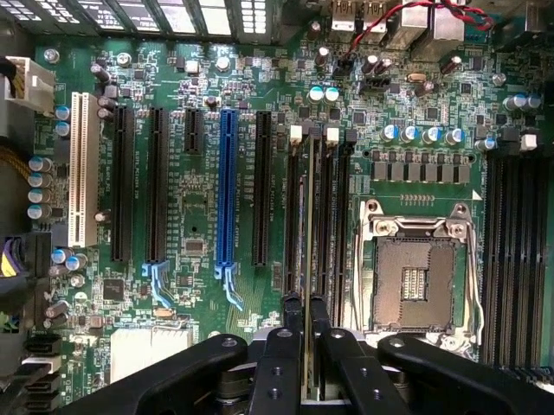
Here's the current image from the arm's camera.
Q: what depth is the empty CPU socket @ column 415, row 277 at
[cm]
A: 20.9 centimetres
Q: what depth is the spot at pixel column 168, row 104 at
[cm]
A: 20.3 centimetres
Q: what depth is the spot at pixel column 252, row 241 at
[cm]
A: 20.0 centimetres
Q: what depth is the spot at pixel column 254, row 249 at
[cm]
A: 19.8 centimetres
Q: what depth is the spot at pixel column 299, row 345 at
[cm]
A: 10.4 centimetres
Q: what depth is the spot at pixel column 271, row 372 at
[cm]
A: 8.6 centimetres
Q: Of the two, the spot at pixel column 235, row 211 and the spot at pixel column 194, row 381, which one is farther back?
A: The spot at pixel column 235, row 211
